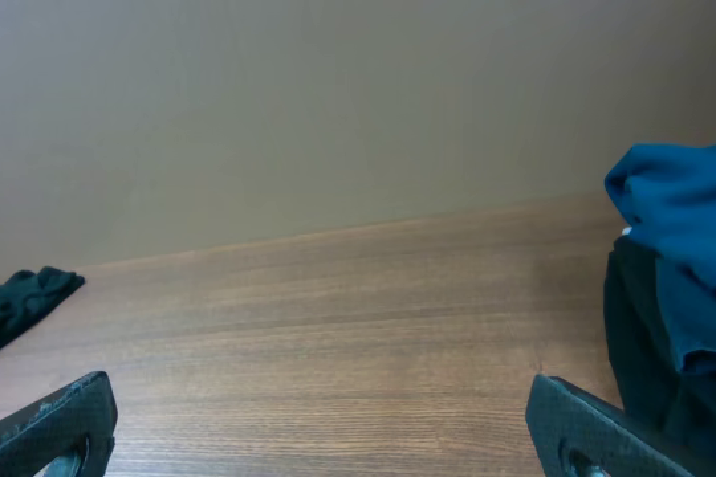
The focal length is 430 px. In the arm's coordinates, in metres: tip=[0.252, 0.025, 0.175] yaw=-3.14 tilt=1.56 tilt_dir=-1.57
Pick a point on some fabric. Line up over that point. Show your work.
Fabric: at (682, 190)
Going straight down, the gripper lands: below the picture
Offset right in the picture ≈ 0.223 m
Offset up in the picture ≈ 0.203 m
Picture right, in the arm's axes = (cos(yaw), sin(yaw)) = (cos(-3.14), sin(-3.14)) = (-1.000, -0.002)
Picture up, in the arm's axes = (-sin(yaw), cos(yaw)) = (0.002, -1.000)
Move = offset right × picture right + offset up × picture up = 0.223 × (-1.000, -0.002) + 0.203 × (0.002, -1.000) = (-0.223, -0.203) m
New position = tip + move = (0.252, 0.025) + (-0.223, -0.203) = (0.029, -0.178) m
Distance to move = √((-0.223)² + (-0.203)²) = 0.302 m
Lined up already (within 0.02 m)? 0.302 ≥ 0.02, so no
